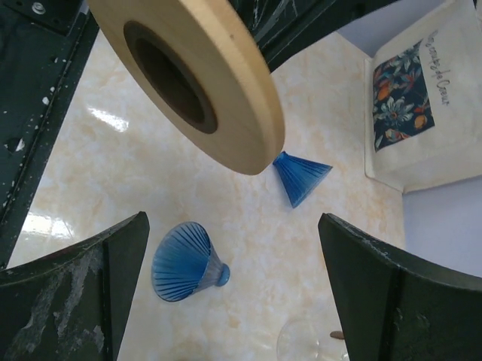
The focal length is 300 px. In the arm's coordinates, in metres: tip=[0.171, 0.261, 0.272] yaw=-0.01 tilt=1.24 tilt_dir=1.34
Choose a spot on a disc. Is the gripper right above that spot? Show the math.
Disc: pixel (191, 54)
Where the gripper would land: (120, 252)
Error right in the picture ≈ -0.046 m (measured in the arm's xy plane; from this camera angle, the point appears right of the landing spot)
Error up in the picture ≈ 0.048 m
Picture right, in the arm's axes = (cos(yaw), sin(yaw)) = (cos(-0.01), sin(-0.01)) = (1.000, -0.010)
Picture up, in the arm's axes = (-sin(yaw), cos(yaw)) = (0.010, 1.000)
Move = error right * picture right + error up * picture up = -0.046 * (1.000, -0.010) + 0.048 * (0.010, 1.000) = (-0.046, 0.048) m
Goal = tip + move = (0.171, 0.261) + (-0.046, 0.048) = (0.125, 0.309) m
Length of the move = sqrt((-0.046)^2 + 0.048^2) = 0.066 m
Lined up (within 0.02 m)? 0.066 >= 0.02, so no
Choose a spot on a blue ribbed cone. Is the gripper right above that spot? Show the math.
Blue ribbed cone: pixel (300, 174)
Where the gripper would land: (120, 252)
Error right in the picture ≈ 0.273 m
Error up in the picture ≈ 0.142 m
Picture right, in the arm's axes = (cos(yaw), sin(yaw)) = (cos(-0.01), sin(-0.01)) = (1.000, -0.010)
Picture up, in the arm's axes = (-sin(yaw), cos(yaw)) = (0.010, 1.000)
Move = error right * picture right + error up * picture up = 0.273 * (1.000, -0.010) + 0.142 * (0.010, 1.000) = (0.274, 0.139) m
Goal = tip + move = (0.171, 0.261) + (0.274, 0.139) = (0.445, 0.400) m
Length of the move = sqrt(0.274^2 + 0.139^2) = 0.307 m
Lined up (within 0.02 m)? 0.307 >= 0.02, so no
